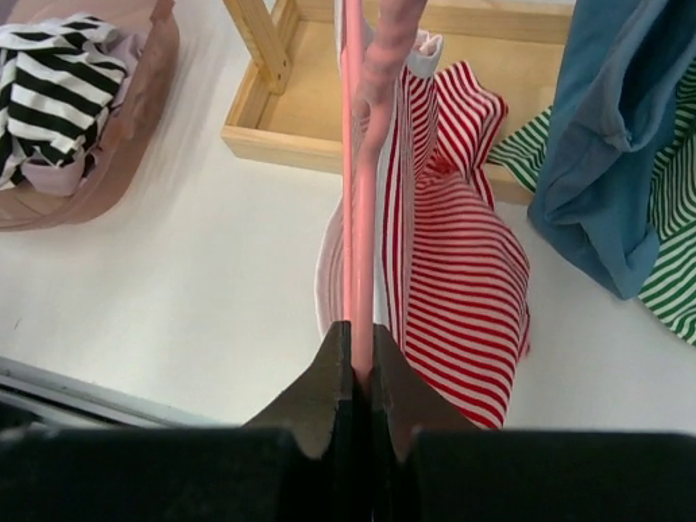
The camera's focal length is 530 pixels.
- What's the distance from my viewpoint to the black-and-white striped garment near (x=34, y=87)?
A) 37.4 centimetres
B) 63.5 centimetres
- B) 63.5 centimetres
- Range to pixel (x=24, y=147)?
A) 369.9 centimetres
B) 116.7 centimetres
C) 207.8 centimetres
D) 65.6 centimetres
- D) 65.6 centimetres
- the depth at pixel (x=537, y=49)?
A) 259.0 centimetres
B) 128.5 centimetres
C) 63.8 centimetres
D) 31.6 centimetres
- C) 63.8 centimetres
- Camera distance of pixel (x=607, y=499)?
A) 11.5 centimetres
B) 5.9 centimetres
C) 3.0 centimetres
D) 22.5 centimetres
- C) 3.0 centimetres
